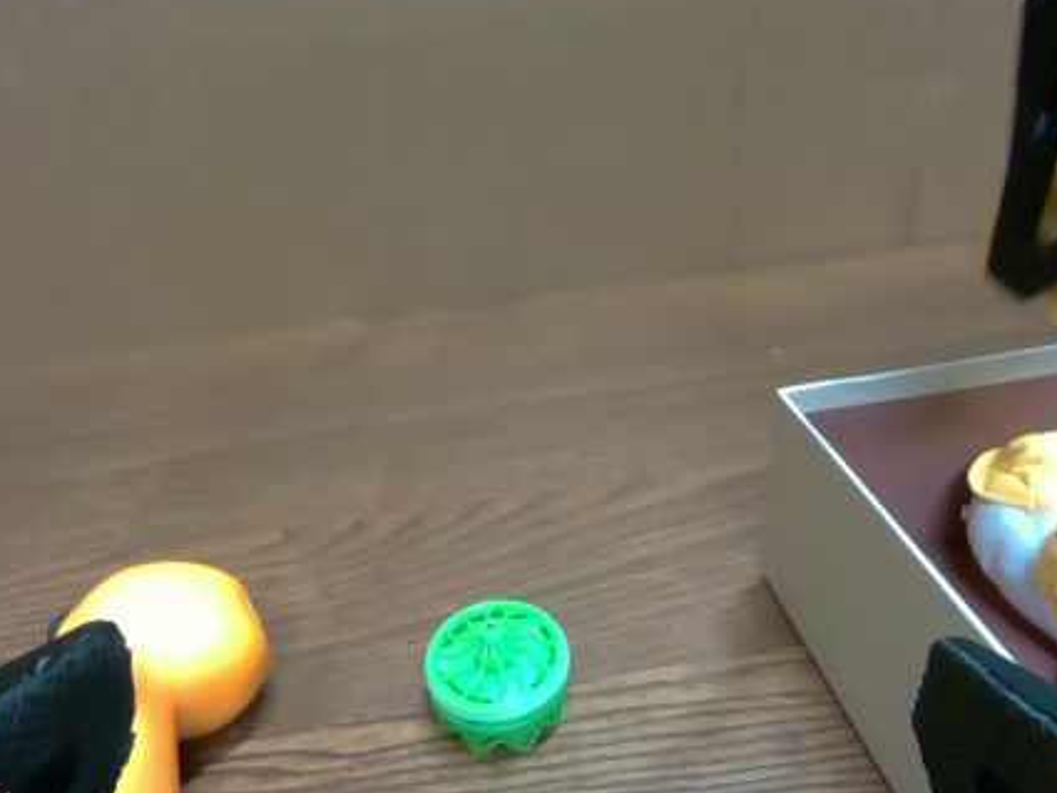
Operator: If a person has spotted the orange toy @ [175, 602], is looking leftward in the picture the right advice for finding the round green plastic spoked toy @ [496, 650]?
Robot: no
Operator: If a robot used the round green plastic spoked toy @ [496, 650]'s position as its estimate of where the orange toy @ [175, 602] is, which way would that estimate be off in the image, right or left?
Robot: right
